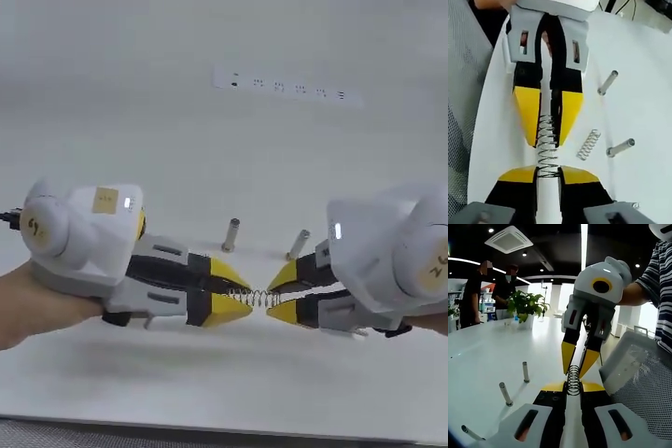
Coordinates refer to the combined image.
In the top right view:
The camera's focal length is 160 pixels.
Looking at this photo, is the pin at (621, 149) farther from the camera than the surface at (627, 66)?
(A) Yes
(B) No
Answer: B
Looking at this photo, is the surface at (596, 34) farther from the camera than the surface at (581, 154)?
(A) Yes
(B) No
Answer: A
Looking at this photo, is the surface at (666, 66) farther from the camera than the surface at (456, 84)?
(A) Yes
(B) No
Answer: A
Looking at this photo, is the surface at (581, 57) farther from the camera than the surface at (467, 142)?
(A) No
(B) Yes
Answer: A
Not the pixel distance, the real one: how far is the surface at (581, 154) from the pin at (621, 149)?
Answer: 2 in
